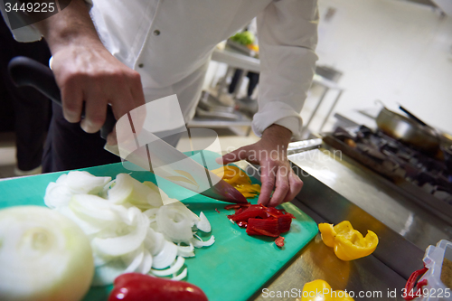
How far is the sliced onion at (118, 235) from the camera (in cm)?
48.3
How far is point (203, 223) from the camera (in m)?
0.67
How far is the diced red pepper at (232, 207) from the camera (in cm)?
81.0
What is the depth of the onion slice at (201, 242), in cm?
63.4
